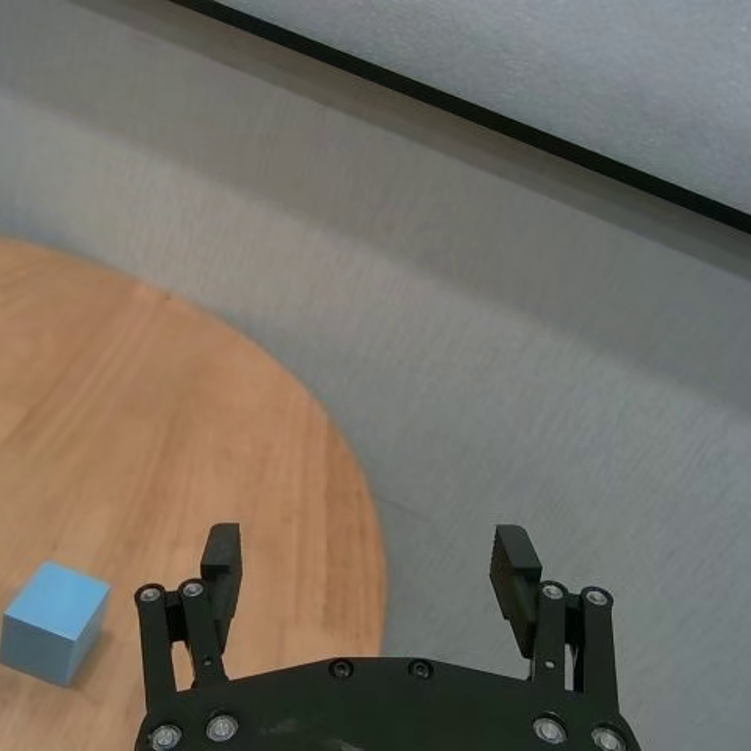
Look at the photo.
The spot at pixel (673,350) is fourteen centimetres above the table.
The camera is twenty-five centimetres above the table.
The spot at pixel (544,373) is seven centimetres above the table.
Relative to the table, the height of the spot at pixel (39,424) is zero centimetres.
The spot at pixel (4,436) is zero centimetres above the table.
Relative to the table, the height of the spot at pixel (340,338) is three centimetres.
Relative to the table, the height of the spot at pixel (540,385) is six centimetres.
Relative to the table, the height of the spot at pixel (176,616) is thirteen centimetres.
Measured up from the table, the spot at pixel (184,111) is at sixteen centimetres.
